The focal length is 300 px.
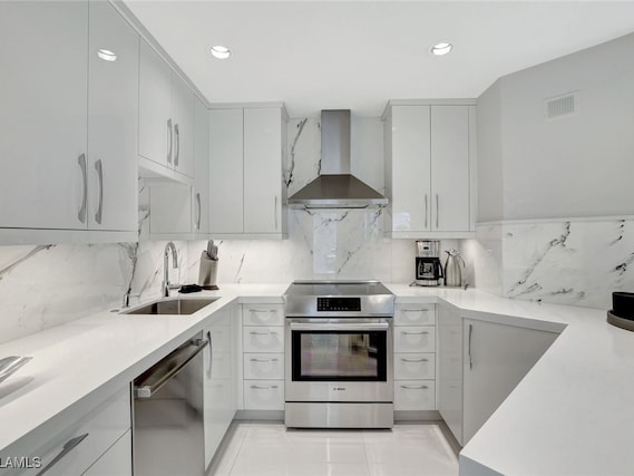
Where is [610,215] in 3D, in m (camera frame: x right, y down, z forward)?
(1.72, -0.13, 1.72)

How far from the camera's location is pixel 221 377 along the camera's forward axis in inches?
73.4

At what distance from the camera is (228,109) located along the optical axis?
8.13 ft

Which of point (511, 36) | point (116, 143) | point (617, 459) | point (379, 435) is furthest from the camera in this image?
point (379, 435)

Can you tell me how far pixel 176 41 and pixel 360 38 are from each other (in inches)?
40.2

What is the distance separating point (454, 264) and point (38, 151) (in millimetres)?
2696

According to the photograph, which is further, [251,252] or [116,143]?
[251,252]

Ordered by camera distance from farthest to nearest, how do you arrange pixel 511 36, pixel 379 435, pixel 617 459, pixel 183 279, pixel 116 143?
pixel 183 279 → pixel 379 435 → pixel 511 36 → pixel 116 143 → pixel 617 459

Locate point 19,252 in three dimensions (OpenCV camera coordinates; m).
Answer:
(-1.24, 0.06, 1.26)

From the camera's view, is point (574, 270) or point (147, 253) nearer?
point (574, 270)

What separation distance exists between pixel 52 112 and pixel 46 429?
97cm

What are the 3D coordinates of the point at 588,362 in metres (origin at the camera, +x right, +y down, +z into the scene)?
(0.90, 0.41, 0.97)

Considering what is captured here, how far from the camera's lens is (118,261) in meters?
1.85

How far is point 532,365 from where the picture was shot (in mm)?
1510

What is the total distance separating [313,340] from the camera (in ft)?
6.96

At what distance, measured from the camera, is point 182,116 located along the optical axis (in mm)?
2027

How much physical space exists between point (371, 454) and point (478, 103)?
8.83ft

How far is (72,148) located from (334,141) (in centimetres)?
198

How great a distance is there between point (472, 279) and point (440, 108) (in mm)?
1453

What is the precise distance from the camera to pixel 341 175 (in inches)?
106

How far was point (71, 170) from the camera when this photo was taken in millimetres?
1093

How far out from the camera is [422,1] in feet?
4.53

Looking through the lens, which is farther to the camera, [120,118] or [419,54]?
[419,54]
